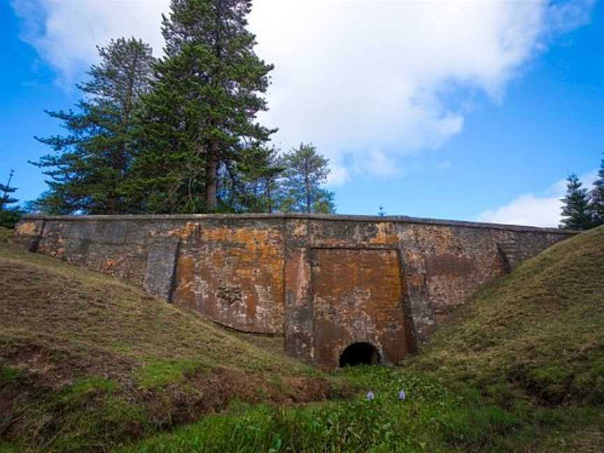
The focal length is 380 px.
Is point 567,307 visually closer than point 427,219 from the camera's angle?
Yes

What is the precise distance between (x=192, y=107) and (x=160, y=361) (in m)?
12.1

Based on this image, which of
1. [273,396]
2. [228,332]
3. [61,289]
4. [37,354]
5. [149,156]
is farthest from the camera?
[149,156]

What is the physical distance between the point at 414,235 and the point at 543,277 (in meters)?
4.03

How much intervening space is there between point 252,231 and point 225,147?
633cm

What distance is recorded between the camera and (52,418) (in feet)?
15.5

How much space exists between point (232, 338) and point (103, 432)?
5295 mm

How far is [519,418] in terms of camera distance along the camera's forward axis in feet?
19.6

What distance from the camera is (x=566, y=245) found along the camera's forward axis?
13.4 meters

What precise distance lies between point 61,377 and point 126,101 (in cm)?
1936

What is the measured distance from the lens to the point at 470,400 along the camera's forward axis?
23.8 ft

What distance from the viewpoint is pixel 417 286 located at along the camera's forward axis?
41.2ft

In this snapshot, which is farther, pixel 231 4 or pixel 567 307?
pixel 231 4

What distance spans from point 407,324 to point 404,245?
266cm

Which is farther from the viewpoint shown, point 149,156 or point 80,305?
point 149,156

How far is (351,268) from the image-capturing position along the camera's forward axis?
12.6m

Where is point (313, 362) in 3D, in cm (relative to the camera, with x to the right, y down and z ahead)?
(33, 392, 1098)

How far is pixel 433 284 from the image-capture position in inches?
516

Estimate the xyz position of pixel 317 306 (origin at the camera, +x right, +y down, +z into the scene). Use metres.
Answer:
(0.49, 2.51, 11.94)

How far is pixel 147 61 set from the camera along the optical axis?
22453 mm

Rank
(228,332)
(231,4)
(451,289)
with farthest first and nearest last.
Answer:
1. (231,4)
2. (451,289)
3. (228,332)

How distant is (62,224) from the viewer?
12.9 m

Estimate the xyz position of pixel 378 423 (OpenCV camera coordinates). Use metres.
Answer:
(0.84, 2.15, 4.16)
